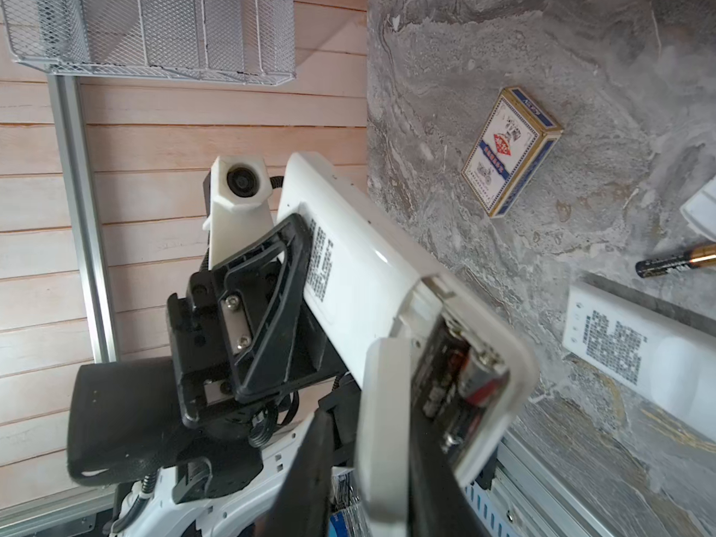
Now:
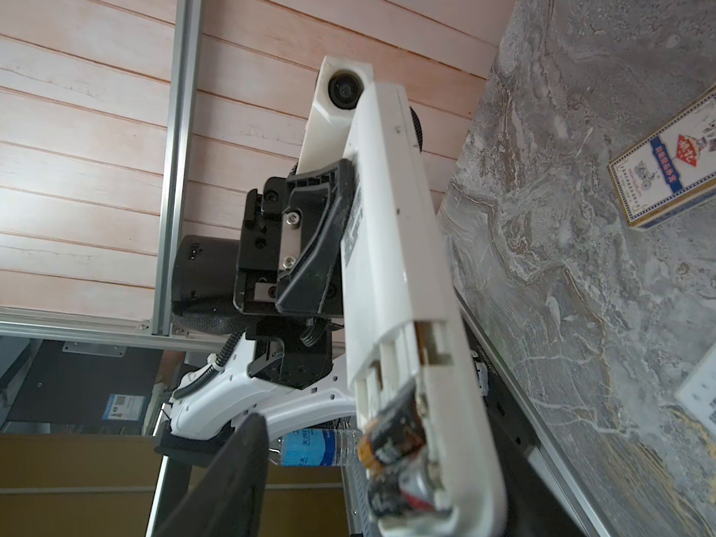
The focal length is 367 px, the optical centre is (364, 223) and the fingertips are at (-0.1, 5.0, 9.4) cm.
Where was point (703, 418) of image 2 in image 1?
[584, 355]
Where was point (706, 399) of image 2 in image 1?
[579, 338]
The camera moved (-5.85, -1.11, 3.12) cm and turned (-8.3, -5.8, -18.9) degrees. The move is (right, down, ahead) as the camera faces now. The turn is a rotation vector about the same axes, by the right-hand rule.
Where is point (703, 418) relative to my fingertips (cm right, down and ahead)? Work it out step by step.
In image 1: (584, 355)
Lens distortion: small
With the camera's turn undone = (584, 355) rotated by (8.3, 5.8, 18.9) degrees = (575, 374)
Disparity in x = 575 - 703 = -128 px
Pixels from centre = 575 - 364 = 211 px
Depth = (focal length * move right - pixels from centre * move ahead) / disparity = (367 * (-5.85) - 211 * 3.12) / (-128) = (-2146.95 - 658.32) / (-128) = -2805.27 / (-128) = 21.9 cm
Right of the camera ≈ 20.4 cm
Down from the camera ≈ 10.9 cm
From the fingertips = (right, down, depth) - fingertips = (20.4, 10.9, 21.9) - (-0.1, 5.0, 9.4) = (20.5, 5.9, 12.5) cm
Between the fingers? no
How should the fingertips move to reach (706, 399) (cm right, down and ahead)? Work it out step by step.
In image 1: (579, 338)
Lens distortion: small
With the camera's turn undone = (579, 338) rotated by (8.3, 5.8, 18.9) degrees = (577, 357)
Disparity in x = 577 - 706 = -129 px
Pixels from centre = 577 - 364 = 213 px
Depth = (focal length * move right - pixels from centre * move ahead) / disparity = (367 * (-5.85) - 213 * 3.12) / (-129) = (-2146.95 - 664.56) / (-129) = -2811.51 / (-129) = 21.8 cm
Right of the camera ≈ 20.5 cm
Down from the camera ≈ 9.8 cm
From the fingertips = (right, down, depth) - fingertips = (20.5, 9.8, 21.8) - (-0.1, 5.0, 9.4) = (20.6, 4.8, 12.4) cm
Between the fingers? no
